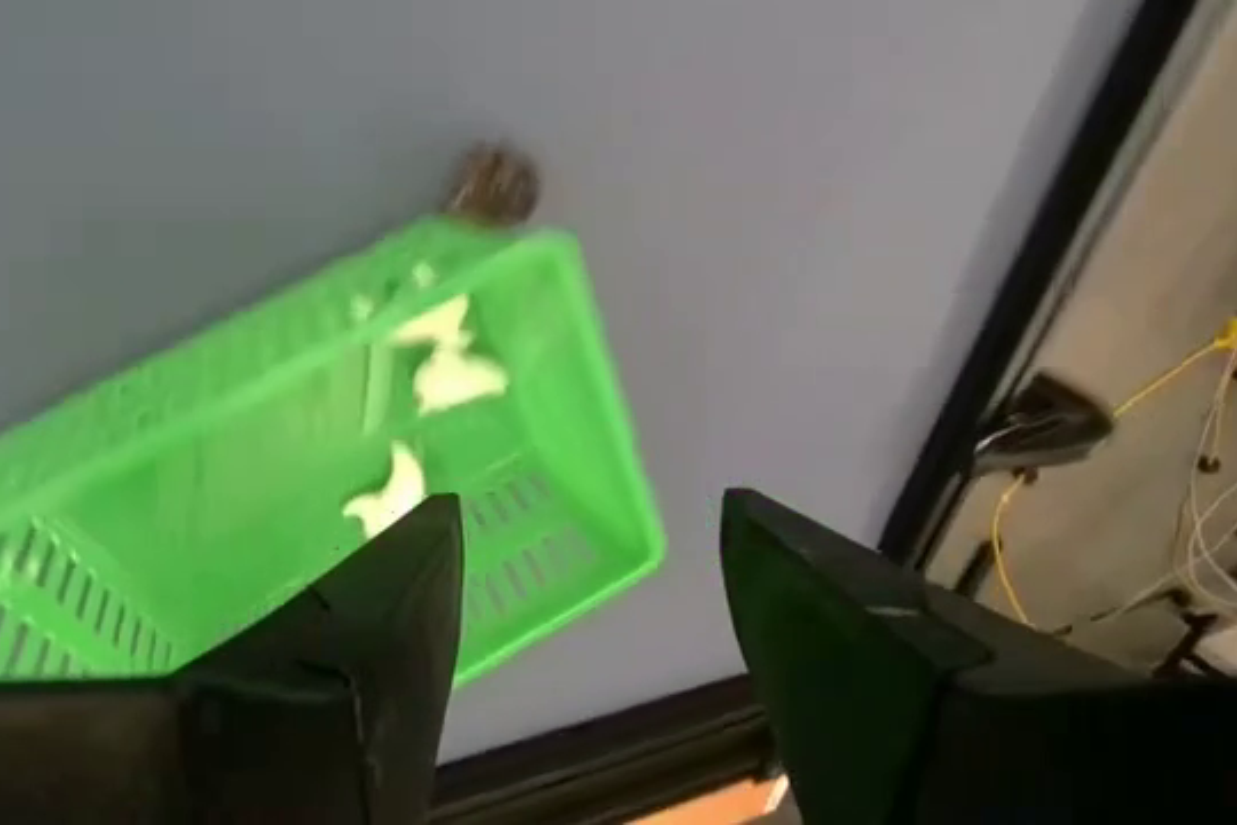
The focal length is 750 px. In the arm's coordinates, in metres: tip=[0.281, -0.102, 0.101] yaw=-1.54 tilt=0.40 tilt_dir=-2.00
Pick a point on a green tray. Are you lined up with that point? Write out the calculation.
Green tray: pixel (248, 528)
Going straight down, the gripper lands at: (412, 290)
Gap right in the image ≈ -0.052 m
Gap up in the image ≈ -0.065 m
Image right, in the arm's axes = (cos(yaw), sin(yaw)) = (cos(-1.54), sin(-1.54)) = (0.031, -1.000)
Image up, in the arm's axes = (-sin(yaw), cos(yaw)) = (1.000, 0.031)
Move = gap right · image right + gap up · image up = -0.052 · (0.031, -1.000) + (-0.065) · (1.000, 0.031) = (-0.067, 0.050) m
New position = tip + move = (0.281, -0.102) + (-0.067, 0.050) = (0.214, -0.052) m
Distance to move = √((-0.067)² + 0.050²) = 0.084 m
Lined up (within 0.02 m)? 0.084 ≥ 0.02, so no
